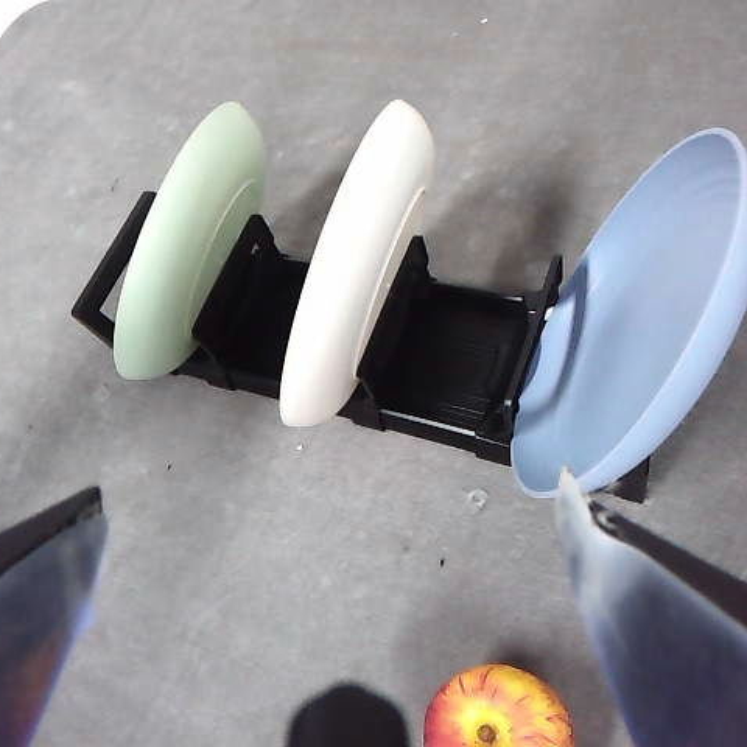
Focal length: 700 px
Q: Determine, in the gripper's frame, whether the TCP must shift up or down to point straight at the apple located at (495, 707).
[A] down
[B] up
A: [A] down
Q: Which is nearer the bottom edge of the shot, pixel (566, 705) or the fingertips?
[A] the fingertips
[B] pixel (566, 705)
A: [B] pixel (566, 705)
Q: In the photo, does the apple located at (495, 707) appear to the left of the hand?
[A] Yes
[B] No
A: [B] No
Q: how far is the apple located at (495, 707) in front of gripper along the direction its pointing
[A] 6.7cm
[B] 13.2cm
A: [B] 13.2cm
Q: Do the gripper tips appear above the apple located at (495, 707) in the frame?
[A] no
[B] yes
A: [B] yes
